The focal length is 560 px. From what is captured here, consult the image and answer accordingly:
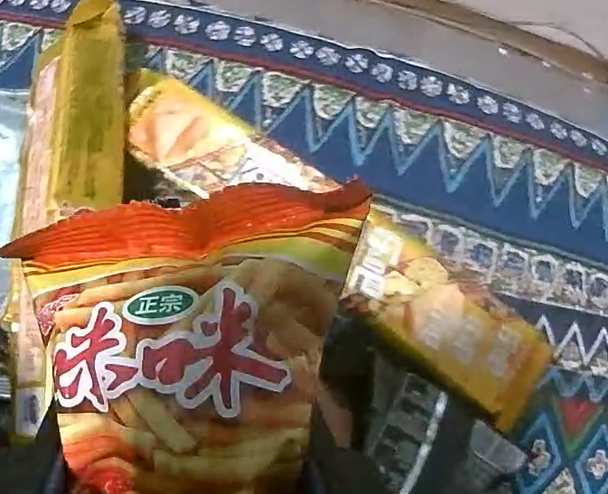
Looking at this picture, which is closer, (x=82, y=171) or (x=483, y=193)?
(x=82, y=171)

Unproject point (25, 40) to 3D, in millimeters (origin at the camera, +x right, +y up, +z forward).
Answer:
(-142, 112, 254)

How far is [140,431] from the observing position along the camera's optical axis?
0.279ft

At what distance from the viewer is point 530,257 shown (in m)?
0.262

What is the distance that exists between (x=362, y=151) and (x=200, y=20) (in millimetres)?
105

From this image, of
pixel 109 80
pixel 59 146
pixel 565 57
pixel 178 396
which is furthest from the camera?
pixel 565 57

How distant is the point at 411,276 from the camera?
22.1cm

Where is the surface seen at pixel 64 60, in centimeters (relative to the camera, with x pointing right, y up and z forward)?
(-9.7, 8.0, 20.9)

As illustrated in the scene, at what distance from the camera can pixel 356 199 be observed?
0.107 m

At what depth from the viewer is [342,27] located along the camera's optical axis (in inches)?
31.67

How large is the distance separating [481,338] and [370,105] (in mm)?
122

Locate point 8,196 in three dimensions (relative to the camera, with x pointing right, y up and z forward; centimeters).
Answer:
(-12.0, 2.2, 20.5)

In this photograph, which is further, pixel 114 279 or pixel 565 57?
pixel 565 57

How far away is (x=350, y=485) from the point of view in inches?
3.34

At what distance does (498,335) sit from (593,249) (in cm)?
9.3

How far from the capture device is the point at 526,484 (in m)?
0.225

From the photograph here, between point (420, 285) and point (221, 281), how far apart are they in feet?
0.462

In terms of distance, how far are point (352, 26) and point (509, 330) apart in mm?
692

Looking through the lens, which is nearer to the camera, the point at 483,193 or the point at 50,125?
the point at 50,125

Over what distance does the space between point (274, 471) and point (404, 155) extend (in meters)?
0.201

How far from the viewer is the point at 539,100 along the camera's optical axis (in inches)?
32.01

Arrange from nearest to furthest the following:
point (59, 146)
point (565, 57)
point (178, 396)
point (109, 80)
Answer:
point (178, 396) < point (59, 146) < point (109, 80) < point (565, 57)

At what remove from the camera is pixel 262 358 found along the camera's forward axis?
0.091 m
